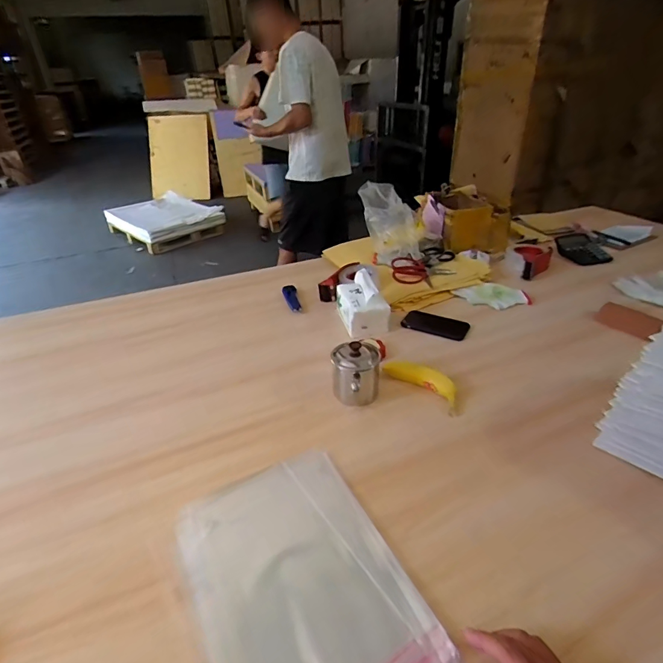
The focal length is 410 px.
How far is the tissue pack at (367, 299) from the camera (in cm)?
99.7
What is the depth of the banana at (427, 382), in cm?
79.9
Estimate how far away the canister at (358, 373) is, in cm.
75.4
